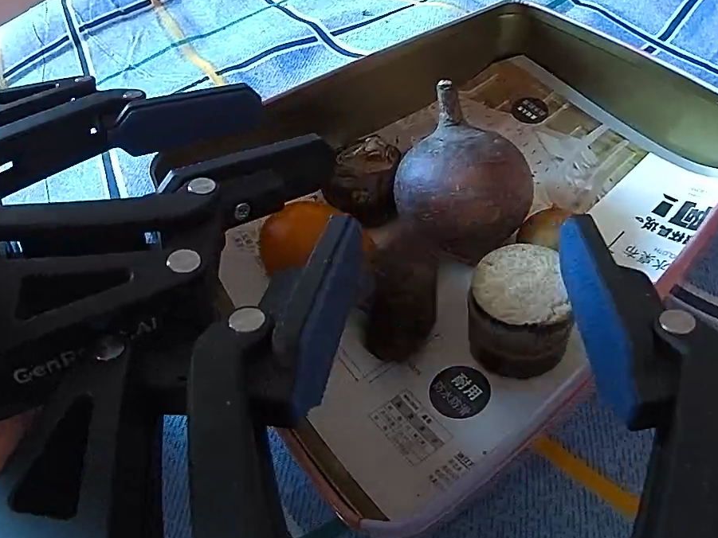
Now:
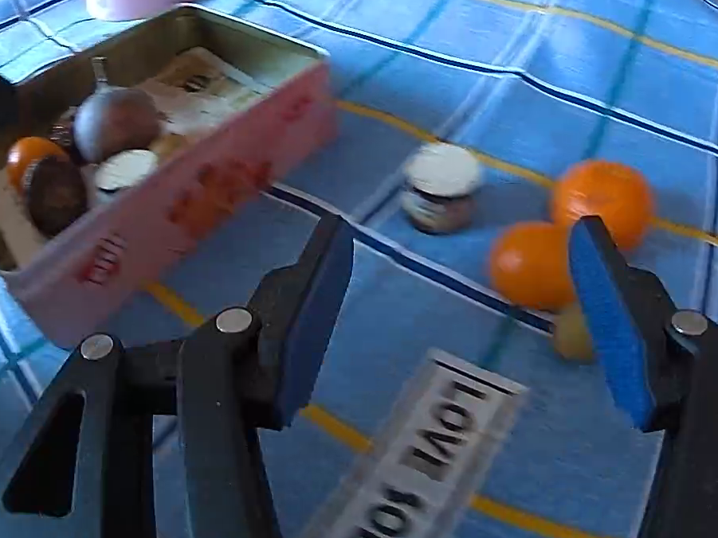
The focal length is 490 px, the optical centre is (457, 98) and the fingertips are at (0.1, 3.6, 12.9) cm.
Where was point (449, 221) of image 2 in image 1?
out of view
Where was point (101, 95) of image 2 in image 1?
[450, 144]
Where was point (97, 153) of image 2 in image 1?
[442, 235]
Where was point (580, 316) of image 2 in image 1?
out of view
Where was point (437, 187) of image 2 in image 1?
out of view
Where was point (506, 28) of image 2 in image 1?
out of view
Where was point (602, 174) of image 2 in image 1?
out of view
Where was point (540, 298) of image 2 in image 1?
out of view
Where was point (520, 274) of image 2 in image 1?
out of view
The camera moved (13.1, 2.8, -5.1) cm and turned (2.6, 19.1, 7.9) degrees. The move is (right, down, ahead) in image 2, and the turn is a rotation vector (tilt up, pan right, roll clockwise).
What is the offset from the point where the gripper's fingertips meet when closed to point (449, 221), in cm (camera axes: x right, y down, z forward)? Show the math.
Same point in image 1: out of view, so can't triangulate
Depth by eye ~ 20.9 cm
Right of the camera ~ -0.4 cm
Down from the camera ~ 5.4 cm
Offset = (right, down, depth) - fingertips = (-0.4, 5.4, 20.9) - (0.1, 3.6, 12.9) = (-0.5, 1.8, 8.0) cm
Between the fingers? no
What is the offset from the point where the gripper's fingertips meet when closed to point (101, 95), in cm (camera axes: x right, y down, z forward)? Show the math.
Same point in image 1: (450, 144)
Lens distortion: too large to triangulate
Depth by eye ~ 20.4 cm
Right of the camera ~ -18.4 cm
Down from the camera ~ -0.1 cm
Offset = (right, down, depth) - fingertips = (-18.4, -0.1, 20.4) - (0.1, 3.6, 12.9) = (-18.5, -3.7, 7.5) cm
Between the fingers? no
